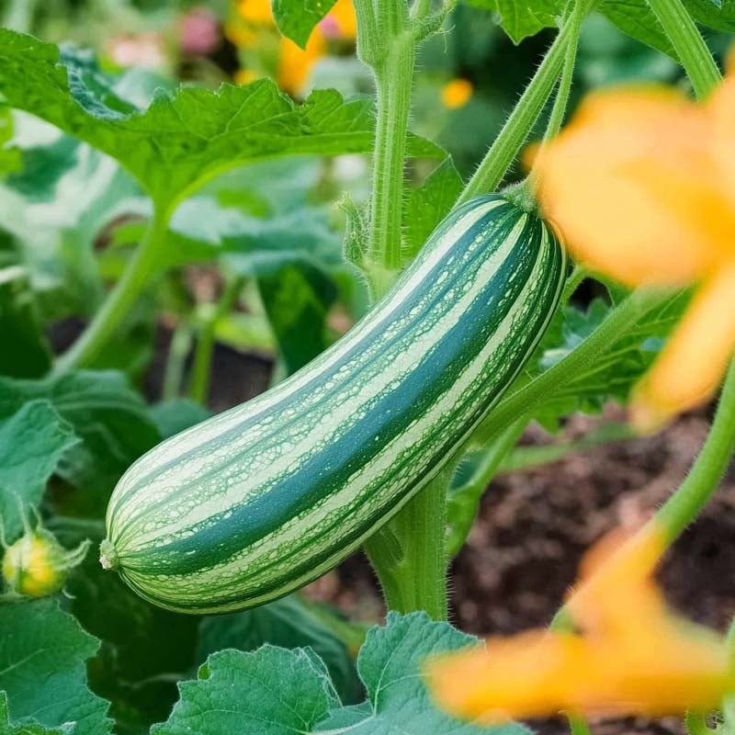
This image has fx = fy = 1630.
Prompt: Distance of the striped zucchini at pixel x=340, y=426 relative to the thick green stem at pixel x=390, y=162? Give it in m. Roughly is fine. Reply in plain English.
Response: Somewhere around 0.10m.

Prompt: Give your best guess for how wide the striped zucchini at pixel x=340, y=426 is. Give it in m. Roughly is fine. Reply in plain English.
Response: 0.06m

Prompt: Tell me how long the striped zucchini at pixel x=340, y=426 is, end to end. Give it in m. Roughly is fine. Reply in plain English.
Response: Probably 0.18m.

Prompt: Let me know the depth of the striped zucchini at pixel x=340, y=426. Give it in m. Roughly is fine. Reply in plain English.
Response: I'd say 0.55m.

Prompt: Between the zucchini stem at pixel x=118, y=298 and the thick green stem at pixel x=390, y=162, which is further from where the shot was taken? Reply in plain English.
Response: Farther: the zucchini stem

